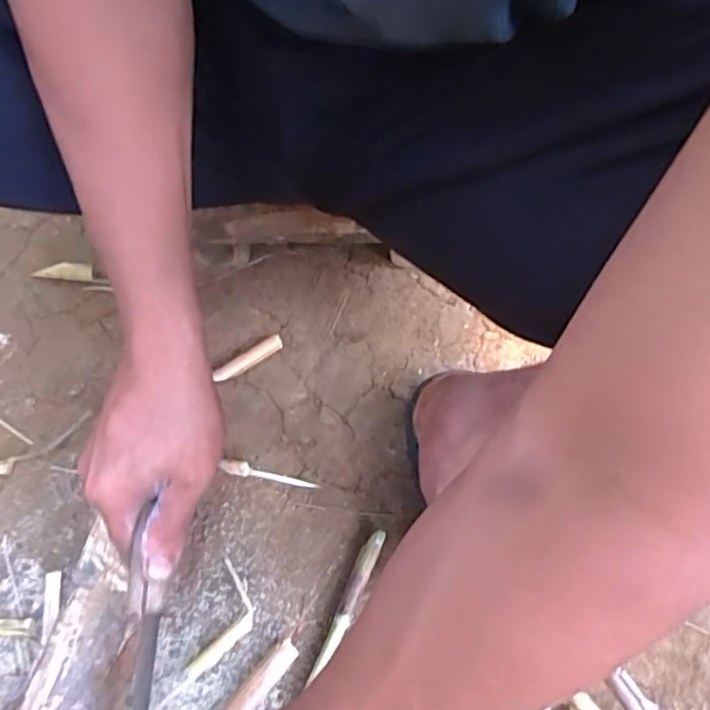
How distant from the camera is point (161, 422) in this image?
0.326 metres

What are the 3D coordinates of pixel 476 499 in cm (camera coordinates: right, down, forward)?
(4.0, 4.8, 21.2)

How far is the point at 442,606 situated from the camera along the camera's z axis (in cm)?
20.9

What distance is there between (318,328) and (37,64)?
33.2 cm

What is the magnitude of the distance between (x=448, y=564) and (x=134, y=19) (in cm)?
28.1

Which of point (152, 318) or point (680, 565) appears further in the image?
point (152, 318)

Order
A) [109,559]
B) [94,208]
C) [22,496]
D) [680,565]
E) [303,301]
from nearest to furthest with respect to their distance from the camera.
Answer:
[680,565], [94,208], [109,559], [22,496], [303,301]

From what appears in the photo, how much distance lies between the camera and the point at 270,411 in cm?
56.7

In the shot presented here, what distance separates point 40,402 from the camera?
1.861 ft

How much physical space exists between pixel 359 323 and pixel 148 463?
12.65 inches

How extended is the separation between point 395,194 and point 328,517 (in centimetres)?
27.0

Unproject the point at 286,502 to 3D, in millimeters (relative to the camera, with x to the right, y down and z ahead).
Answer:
(-58, 124, 531)

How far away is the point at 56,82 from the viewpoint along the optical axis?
1.044 feet

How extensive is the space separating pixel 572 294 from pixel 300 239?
1.083ft

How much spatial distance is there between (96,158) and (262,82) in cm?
10.6

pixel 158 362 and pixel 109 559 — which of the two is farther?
pixel 109 559

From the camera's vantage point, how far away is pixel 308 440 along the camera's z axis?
55.7 centimetres

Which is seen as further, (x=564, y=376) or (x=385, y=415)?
(x=385, y=415)

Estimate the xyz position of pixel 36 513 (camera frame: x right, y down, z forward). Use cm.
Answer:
(-26.2, 13.1, 51.1)

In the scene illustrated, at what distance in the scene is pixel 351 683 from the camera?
0.250m

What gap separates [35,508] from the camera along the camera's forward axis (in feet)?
1.683

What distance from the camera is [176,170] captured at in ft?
1.108

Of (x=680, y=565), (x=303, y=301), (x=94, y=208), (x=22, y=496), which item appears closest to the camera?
(x=680, y=565)
